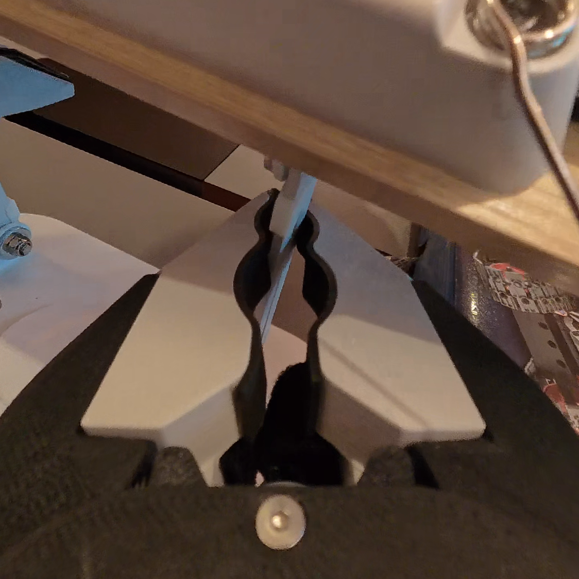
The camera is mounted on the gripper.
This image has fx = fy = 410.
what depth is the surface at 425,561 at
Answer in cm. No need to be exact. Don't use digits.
Five centimetres.
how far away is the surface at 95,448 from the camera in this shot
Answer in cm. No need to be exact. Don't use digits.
Six centimetres.
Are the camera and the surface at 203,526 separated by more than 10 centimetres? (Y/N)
N.
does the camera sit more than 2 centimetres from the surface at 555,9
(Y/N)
Y.
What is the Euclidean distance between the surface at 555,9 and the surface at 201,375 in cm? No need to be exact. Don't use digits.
Seven centimetres.
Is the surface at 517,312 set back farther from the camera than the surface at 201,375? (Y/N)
Y.
